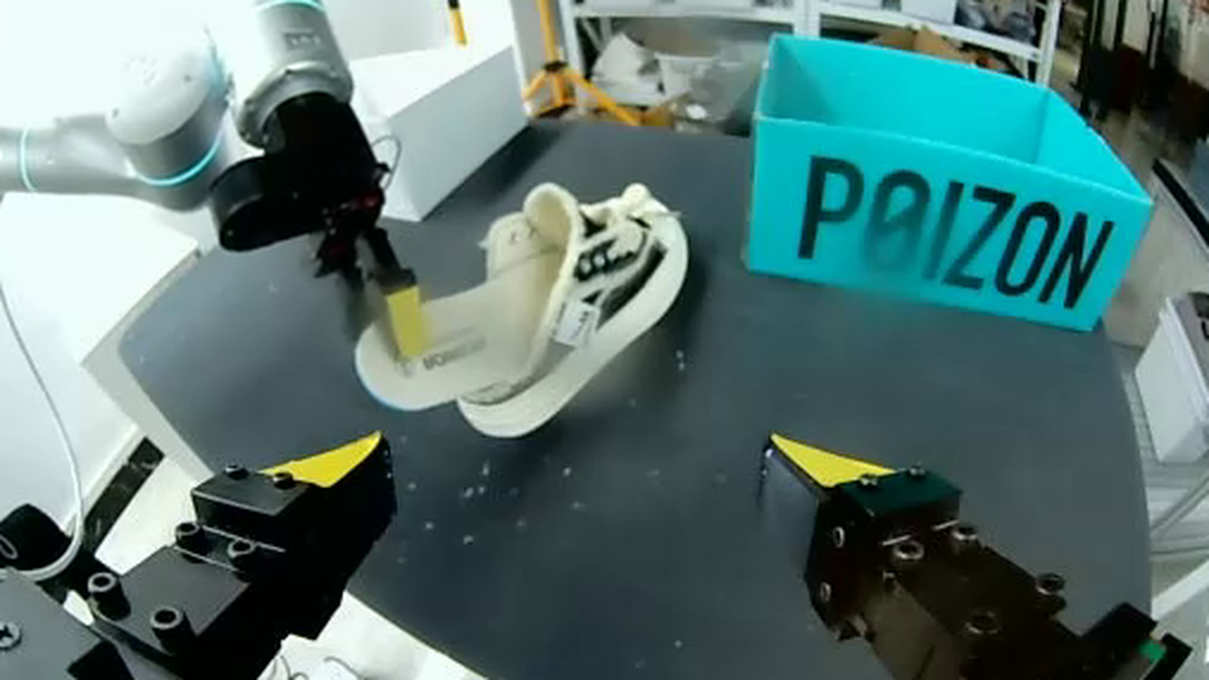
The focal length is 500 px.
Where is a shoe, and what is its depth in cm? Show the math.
Location: (591, 276)
Endpoints: (490, 230), (609, 360)
Size in pixels = sqrt((609 - 490)^2 + (360 - 230)^2) = 176 px
True size ≈ 13.6 cm
Depth = focal length * true size / size in pixels = 500 * 13.6 / 176 = 38.6 cm
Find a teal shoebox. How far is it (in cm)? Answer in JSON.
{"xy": [915, 177], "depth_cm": 32.6}
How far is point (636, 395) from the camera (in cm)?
36.8
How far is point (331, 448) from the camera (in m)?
0.36
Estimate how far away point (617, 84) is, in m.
2.59
